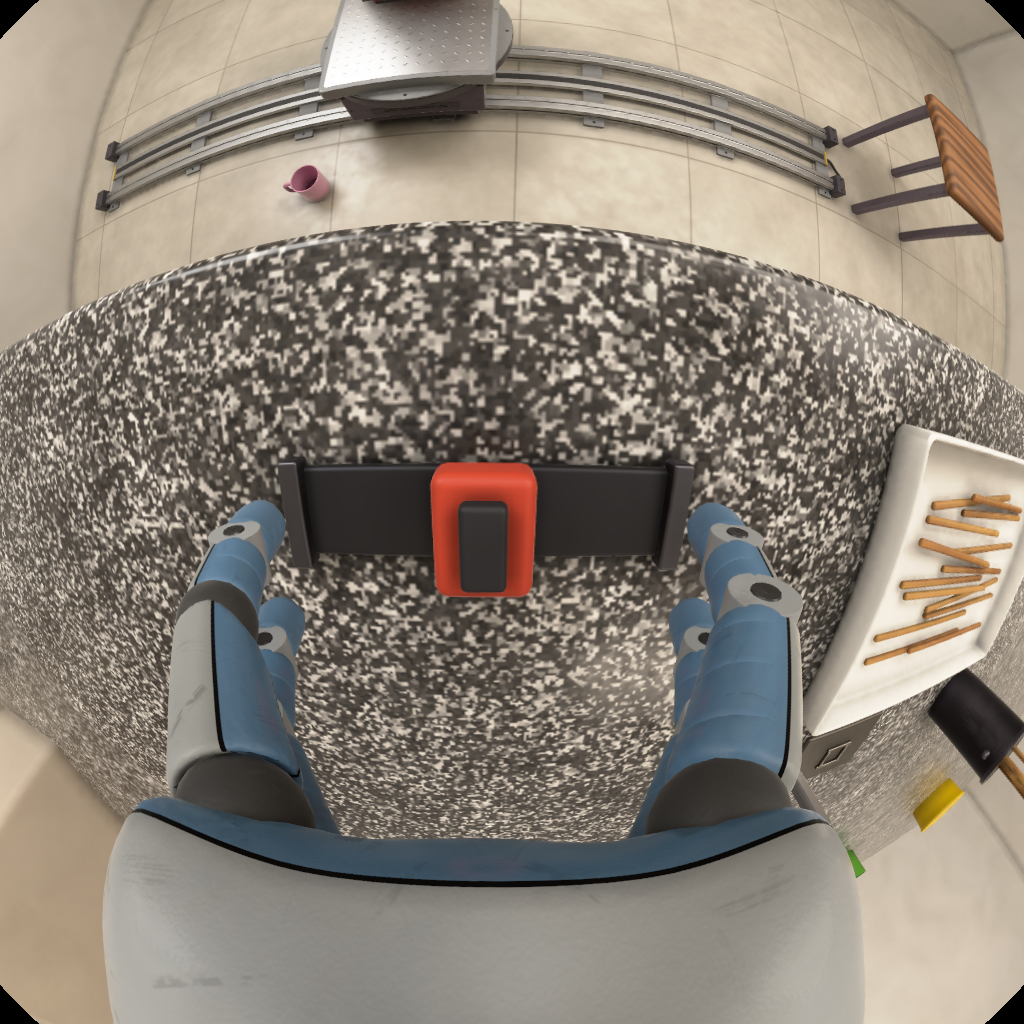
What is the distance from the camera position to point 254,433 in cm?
19.8

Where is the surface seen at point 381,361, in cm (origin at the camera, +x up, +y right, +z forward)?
(7.4, -6.4, 19.0)

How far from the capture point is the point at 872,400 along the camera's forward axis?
204 mm

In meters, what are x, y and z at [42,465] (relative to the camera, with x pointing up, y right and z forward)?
(0.038, -0.388, 0.188)

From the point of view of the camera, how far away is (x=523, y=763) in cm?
30.1

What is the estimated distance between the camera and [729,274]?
0.585 ft

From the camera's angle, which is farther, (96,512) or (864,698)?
(864,698)

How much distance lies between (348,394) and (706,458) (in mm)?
194

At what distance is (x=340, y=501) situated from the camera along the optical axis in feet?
0.670

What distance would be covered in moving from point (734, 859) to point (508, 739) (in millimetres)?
301

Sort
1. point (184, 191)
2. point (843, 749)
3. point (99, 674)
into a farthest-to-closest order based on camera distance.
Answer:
point (184, 191) → point (843, 749) → point (99, 674)

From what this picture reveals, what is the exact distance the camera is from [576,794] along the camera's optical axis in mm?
325

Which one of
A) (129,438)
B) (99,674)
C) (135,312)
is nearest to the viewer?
(135,312)

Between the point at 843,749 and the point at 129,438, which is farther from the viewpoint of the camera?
the point at 843,749

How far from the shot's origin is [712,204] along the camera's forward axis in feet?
2.930

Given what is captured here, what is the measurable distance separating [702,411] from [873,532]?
19.0 cm

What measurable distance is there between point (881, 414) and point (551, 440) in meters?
0.240

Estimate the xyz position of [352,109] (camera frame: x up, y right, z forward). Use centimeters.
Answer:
(100.8, -40.0, 65.1)

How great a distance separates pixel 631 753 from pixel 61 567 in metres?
0.540

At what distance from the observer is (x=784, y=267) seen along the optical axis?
957mm

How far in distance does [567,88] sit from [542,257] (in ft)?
3.979

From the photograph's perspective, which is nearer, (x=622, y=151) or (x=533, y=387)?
(x=533, y=387)

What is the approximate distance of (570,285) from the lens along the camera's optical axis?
0.594ft
